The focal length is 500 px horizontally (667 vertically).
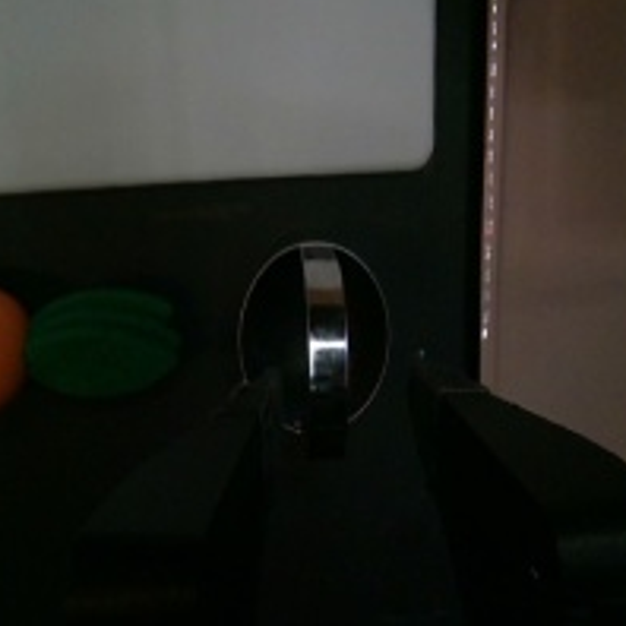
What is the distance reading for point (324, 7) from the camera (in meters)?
0.190

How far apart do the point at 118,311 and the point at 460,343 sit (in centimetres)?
14.4

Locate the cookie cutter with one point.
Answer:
[320,339]

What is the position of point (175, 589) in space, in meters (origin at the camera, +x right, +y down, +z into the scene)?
(-0.020, 0.030, 0.071)

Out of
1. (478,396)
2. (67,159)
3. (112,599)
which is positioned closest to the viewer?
(112,599)

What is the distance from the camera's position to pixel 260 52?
0.190 meters

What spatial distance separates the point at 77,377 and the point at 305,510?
0.104 m

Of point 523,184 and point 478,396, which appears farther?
point 523,184

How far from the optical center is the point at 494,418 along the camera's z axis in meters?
0.101

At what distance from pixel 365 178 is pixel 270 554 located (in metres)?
0.133

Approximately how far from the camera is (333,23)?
19.1cm

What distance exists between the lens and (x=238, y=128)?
19.4cm

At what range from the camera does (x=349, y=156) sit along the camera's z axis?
20.2cm

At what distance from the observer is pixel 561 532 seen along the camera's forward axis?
0.071m

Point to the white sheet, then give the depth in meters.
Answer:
(169, 55), 0.187 meters

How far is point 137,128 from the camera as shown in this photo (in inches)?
7.46

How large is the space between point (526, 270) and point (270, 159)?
118 mm

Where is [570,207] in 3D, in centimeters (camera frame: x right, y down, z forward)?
(11.3, -3.5, 21.6)

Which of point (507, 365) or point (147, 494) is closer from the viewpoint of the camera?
point (147, 494)
